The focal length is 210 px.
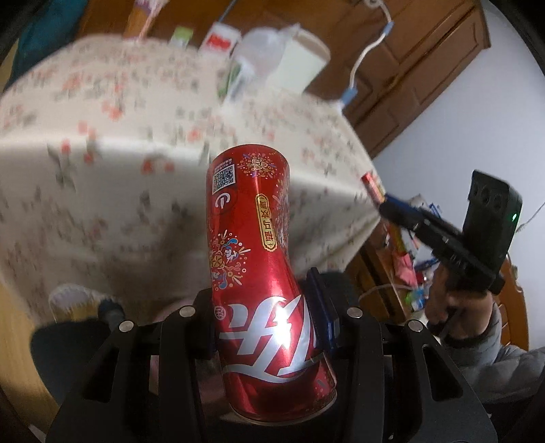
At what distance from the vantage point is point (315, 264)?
23.03 inches

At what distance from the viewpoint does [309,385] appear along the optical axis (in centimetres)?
6.4

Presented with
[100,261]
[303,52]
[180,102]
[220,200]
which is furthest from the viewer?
[303,52]

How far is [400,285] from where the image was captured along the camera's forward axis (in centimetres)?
82.6

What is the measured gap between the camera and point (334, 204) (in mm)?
347

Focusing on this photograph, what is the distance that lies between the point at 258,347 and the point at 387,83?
108.3 cm

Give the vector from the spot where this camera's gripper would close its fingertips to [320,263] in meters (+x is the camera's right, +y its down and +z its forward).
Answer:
(0.145, 0.080, 0.462)

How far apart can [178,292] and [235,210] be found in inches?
20.28

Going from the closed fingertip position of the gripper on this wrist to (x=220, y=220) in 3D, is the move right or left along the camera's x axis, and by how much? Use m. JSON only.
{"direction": "left", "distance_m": 0.022}

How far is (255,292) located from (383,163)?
1419 mm

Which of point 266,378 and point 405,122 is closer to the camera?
point 266,378

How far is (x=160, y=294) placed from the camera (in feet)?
1.610

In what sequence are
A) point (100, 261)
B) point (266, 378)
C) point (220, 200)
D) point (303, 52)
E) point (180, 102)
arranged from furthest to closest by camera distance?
point (303, 52) > point (100, 261) > point (180, 102) > point (220, 200) > point (266, 378)

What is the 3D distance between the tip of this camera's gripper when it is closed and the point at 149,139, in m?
0.155

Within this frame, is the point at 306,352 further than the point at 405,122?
No

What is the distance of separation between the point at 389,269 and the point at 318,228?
2.279 feet

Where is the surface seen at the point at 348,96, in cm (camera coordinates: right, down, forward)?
(25.9, -42.0, 56.4)

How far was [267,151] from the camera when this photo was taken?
0.115 meters

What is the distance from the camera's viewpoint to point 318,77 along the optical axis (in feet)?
2.012

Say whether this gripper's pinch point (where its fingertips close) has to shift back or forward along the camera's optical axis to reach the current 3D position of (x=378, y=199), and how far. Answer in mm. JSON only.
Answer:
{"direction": "forward", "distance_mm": 54}

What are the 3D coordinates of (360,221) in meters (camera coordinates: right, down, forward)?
(0.215, -0.006, 0.470)

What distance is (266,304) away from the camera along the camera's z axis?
0.074 m

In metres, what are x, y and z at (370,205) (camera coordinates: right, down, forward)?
(0.214, -0.038, 0.413)

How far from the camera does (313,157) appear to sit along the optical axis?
12.83 inches

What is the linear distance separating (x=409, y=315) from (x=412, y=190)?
2.447 ft

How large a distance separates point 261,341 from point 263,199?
0.063m

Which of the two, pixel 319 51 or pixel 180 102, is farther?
pixel 319 51
